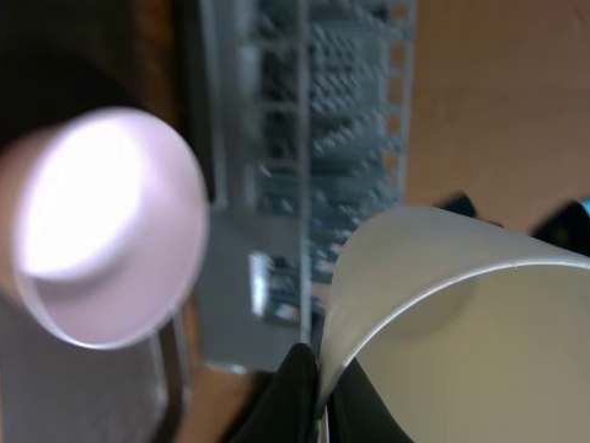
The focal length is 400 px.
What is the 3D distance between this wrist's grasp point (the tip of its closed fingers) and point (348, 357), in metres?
0.025

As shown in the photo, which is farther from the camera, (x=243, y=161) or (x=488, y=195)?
(x=488, y=195)

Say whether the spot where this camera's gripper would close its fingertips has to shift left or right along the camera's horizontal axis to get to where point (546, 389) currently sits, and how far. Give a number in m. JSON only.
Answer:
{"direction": "right", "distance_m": 0.069}

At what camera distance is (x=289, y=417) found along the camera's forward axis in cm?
6.2

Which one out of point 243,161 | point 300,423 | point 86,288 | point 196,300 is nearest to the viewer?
point 300,423

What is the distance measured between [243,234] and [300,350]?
225mm

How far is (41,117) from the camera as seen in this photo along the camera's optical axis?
20.6 cm

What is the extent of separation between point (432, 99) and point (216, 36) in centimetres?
63.1

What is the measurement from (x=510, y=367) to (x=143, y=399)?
0.272m

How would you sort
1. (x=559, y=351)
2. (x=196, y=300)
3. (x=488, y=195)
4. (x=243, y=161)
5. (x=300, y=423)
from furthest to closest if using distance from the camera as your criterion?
(x=488, y=195) > (x=196, y=300) > (x=243, y=161) > (x=559, y=351) > (x=300, y=423)

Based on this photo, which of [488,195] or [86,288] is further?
[488,195]

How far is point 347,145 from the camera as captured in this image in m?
0.552

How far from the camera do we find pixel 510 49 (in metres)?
0.705

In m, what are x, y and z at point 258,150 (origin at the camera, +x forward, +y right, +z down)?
(0.283, -0.025, -0.050)

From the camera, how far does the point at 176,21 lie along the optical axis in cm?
28.1

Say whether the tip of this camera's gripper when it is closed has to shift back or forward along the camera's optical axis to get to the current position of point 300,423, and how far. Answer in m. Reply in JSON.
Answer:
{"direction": "back", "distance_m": 0.035}

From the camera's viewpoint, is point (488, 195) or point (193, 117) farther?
point (488, 195)

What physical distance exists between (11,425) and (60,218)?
10.9cm

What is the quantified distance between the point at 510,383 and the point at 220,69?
0.813ft

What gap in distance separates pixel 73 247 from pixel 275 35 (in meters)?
0.176

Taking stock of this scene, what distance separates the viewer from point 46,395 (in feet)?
0.746

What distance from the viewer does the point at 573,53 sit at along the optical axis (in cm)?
66.7

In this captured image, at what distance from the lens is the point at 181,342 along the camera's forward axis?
33.5 centimetres

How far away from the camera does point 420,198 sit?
0.862m

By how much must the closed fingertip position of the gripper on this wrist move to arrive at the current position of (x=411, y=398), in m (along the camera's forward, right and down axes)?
(0.033, 0.034, 0.024)

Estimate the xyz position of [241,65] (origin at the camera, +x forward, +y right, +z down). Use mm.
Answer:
(268, -35, -104)

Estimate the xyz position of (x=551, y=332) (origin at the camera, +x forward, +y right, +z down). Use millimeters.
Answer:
(112, 75, 32)
